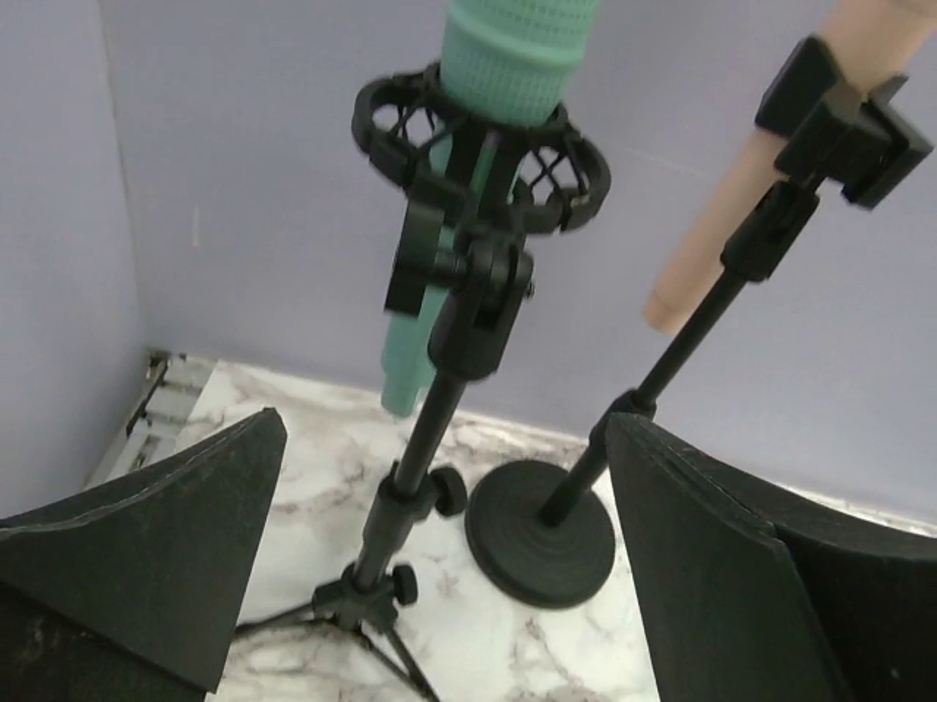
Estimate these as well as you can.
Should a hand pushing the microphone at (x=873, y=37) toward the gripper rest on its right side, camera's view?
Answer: yes
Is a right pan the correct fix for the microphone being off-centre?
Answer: yes
